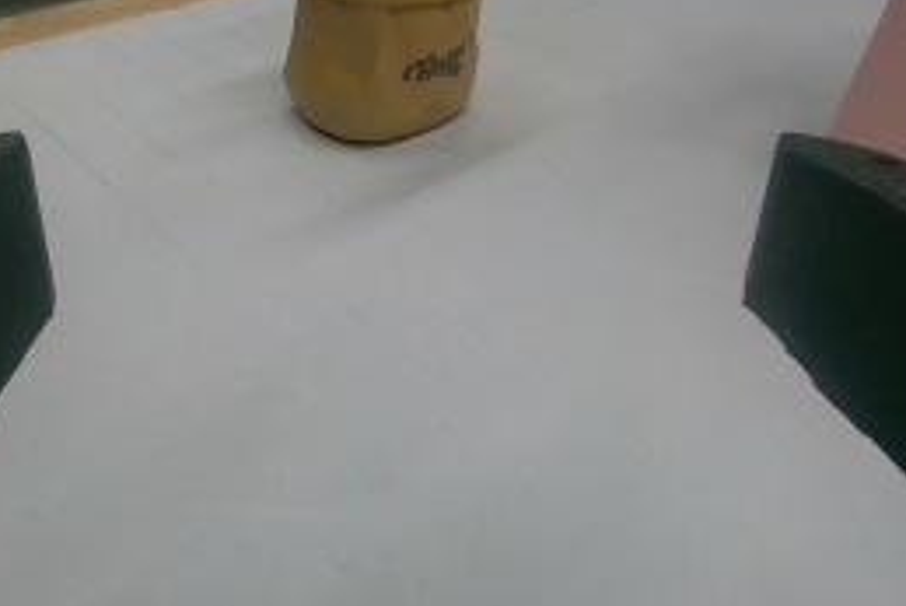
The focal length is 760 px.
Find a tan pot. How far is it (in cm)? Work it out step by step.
Pixel: (383, 47)
Edges: (296, 16), (477, 36)
Size in pixels = sqrt((477 - 296)**2 + (36 - 16)**2) = 182 px
True size ~ 7.5 cm
Depth = focal length * true size / size in pixels = 760 * 7.5 / 182 = 31.3 cm
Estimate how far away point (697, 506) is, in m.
0.183
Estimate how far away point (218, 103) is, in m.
0.353
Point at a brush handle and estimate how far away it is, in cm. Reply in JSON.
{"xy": [893, 85], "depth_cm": 26.7}
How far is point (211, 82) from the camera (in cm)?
36.9
